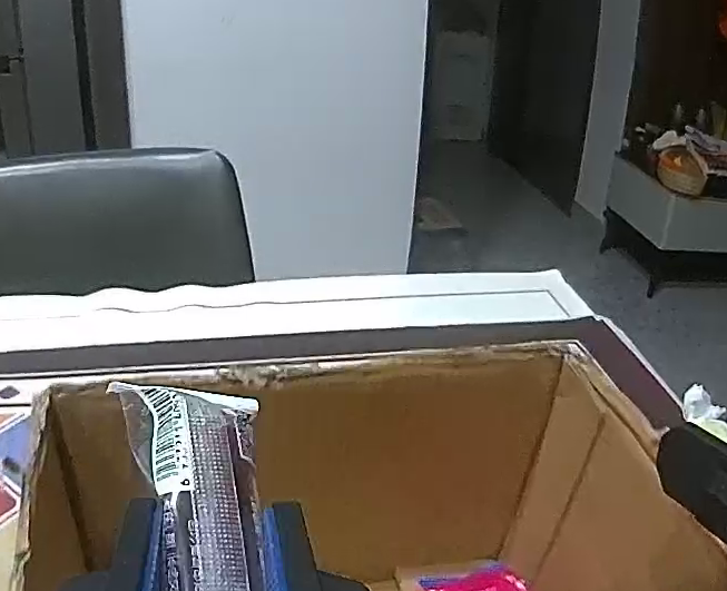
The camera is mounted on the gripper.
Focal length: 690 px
From where this photo was taken, how far away is point (462, 550) (m)? Return JSON. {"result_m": 0.35}
i need the depth for point (583, 189)
Answer in m. Return JSON. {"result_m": 2.75}
Work out how much farther point (540, 212) lies from the camera than point (553, 442) does. Answer in m. Return JSON. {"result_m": 2.56}
camera to point (215, 518) distance pls
Answer in m. Return JSON. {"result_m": 0.11}
what's the real distance point (166, 76) to point (215, 518)
Answer in m. Return JSON. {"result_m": 1.25}
